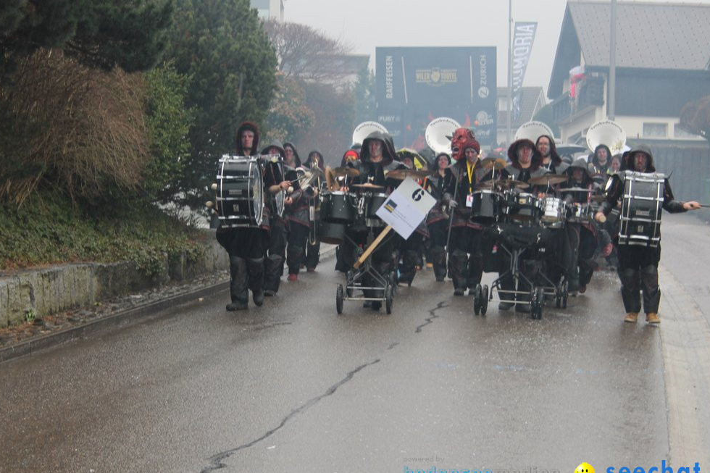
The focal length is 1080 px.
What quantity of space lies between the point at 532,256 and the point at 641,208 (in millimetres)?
1776

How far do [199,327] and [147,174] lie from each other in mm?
3921

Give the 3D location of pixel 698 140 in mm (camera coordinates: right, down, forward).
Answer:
(14915, -4158, 47001)

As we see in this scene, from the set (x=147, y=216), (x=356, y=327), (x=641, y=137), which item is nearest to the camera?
(x=356, y=327)

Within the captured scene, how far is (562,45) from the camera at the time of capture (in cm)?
5784

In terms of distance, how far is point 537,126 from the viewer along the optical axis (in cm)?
2061

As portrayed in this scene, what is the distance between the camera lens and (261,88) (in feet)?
59.1

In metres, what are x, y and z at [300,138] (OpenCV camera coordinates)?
(-2.40, -4.28, 47.29)

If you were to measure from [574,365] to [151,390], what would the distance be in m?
3.52

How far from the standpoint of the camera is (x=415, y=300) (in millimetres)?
13717

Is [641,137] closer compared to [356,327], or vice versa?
[356,327]

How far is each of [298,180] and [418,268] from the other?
4.56m

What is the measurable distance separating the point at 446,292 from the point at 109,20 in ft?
19.7

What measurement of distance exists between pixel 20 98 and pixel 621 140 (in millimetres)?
15210

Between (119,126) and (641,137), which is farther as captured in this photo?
(641,137)

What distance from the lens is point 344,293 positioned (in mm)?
12698

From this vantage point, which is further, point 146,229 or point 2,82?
point 146,229

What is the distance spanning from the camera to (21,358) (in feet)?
31.6

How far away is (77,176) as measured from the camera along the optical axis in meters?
13.8

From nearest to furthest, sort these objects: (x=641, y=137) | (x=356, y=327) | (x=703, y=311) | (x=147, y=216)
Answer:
1. (x=356, y=327)
2. (x=703, y=311)
3. (x=147, y=216)
4. (x=641, y=137)

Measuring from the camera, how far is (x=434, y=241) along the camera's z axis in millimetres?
16223

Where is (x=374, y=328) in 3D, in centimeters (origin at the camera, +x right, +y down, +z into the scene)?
(20, 94, 1110)

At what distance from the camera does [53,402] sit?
7.78 meters
